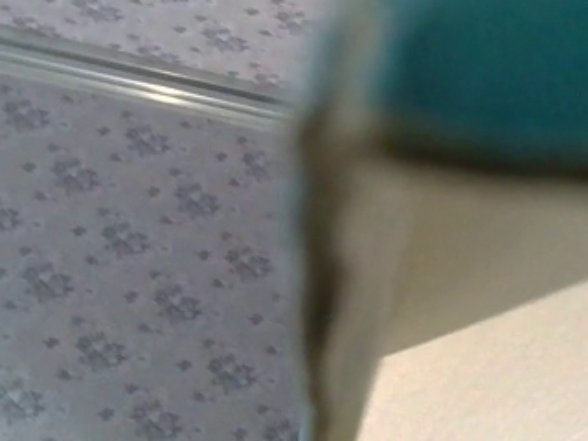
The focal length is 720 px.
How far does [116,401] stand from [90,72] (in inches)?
13.75

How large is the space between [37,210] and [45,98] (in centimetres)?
12.9

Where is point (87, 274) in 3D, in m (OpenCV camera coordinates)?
(-0.207, 0.054, 0.721)

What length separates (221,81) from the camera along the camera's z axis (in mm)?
794

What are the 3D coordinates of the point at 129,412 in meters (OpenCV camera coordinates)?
(-0.157, 0.183, 0.686)

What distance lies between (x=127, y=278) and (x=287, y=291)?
0.545 feet

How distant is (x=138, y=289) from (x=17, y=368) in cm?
13.5

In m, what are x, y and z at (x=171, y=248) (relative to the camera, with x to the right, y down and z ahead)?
(-0.127, 0.030, 0.750)

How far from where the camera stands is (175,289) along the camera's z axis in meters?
0.74

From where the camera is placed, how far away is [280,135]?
82.4 cm

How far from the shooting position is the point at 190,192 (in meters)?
0.78

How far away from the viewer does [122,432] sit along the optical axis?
0.68 meters

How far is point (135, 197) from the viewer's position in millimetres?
759

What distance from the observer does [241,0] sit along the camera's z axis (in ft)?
2.20

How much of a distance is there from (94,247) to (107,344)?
3.97 inches

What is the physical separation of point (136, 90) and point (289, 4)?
21.5cm

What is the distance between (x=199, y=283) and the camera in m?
0.74

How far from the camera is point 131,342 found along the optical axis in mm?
709
